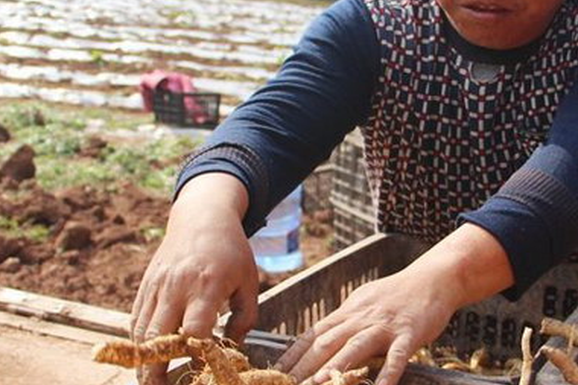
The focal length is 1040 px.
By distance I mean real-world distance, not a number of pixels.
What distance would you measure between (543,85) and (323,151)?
578 millimetres

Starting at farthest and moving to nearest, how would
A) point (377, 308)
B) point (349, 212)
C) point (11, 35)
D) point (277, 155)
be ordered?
point (11, 35)
point (349, 212)
point (277, 155)
point (377, 308)

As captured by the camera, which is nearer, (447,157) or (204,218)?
(204,218)

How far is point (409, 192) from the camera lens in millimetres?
2875

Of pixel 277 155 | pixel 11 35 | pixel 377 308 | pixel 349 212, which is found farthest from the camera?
pixel 11 35

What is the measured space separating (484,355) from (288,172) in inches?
28.1

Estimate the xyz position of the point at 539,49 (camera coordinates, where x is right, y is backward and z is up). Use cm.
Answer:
(63, -256, 36)

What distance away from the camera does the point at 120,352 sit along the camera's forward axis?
6.11 ft

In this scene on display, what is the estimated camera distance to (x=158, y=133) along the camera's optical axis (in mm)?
8252

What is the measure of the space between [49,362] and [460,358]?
143 cm

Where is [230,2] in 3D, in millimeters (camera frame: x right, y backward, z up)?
(-1224, -22336, 4047)

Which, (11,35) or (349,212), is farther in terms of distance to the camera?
(11,35)

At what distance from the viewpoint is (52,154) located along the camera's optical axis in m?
7.40

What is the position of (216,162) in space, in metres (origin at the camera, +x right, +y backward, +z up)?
(-0.16, -2.36, 0.07)

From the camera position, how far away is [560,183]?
7.24 ft

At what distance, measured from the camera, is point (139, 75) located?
1151 centimetres

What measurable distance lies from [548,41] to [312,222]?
3.59m

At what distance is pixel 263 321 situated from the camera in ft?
7.93

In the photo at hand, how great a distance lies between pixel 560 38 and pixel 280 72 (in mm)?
712

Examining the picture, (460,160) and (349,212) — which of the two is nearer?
(460,160)

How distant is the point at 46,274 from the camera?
4.99 meters

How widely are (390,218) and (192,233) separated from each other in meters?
0.98

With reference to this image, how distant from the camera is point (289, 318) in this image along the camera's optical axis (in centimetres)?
256
